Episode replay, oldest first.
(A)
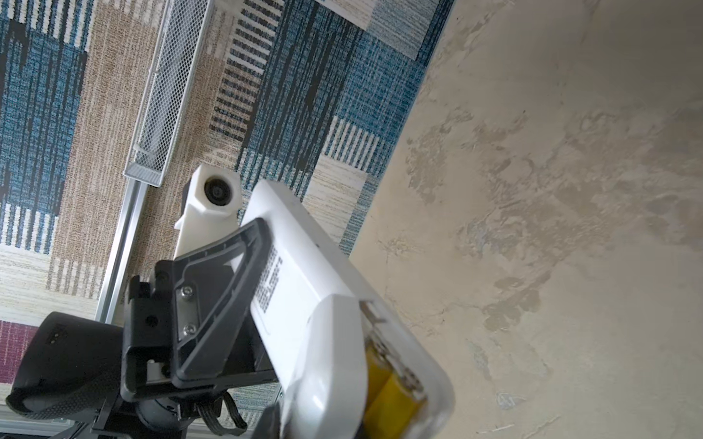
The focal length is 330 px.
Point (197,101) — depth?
53.1 cm.
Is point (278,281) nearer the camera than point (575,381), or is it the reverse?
Point (278,281).
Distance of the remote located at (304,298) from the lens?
11.7 cm.
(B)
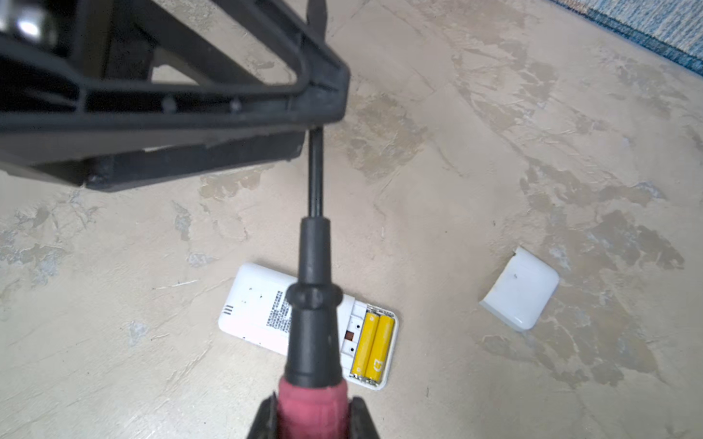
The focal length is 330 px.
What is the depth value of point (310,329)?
8.5 cm.
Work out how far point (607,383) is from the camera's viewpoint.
24.6 cm.
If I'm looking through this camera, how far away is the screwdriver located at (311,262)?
9.1 cm.
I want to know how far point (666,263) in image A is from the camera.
23.6 cm.
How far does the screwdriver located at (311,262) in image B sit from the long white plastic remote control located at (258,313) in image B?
16.3 cm.
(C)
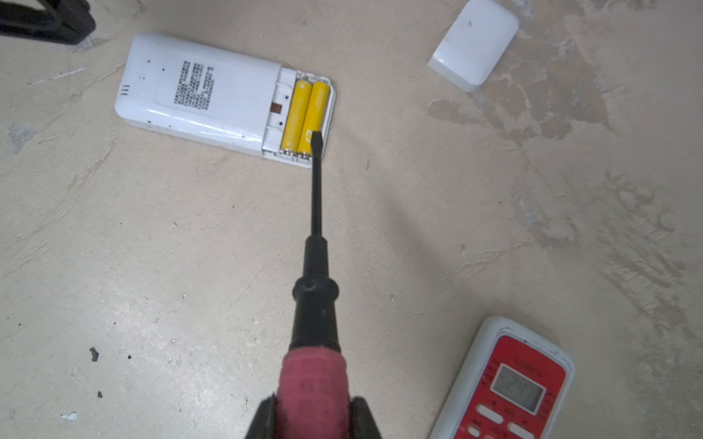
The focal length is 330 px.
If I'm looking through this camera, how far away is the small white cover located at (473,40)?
22.3 cm.
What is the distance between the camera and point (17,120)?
18.8 cm.
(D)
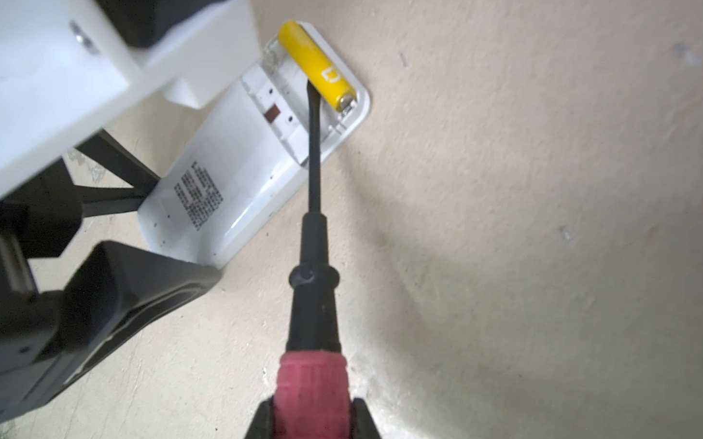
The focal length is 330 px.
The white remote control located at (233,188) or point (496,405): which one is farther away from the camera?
The white remote control located at (233,188).
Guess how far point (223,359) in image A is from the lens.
15.4 cm.
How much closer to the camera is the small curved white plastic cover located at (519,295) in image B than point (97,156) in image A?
23.9 cm.
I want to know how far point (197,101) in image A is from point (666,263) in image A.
58.7 cm.
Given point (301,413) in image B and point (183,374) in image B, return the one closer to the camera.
Point (301,413) in image B.
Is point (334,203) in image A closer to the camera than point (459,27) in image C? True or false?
False.
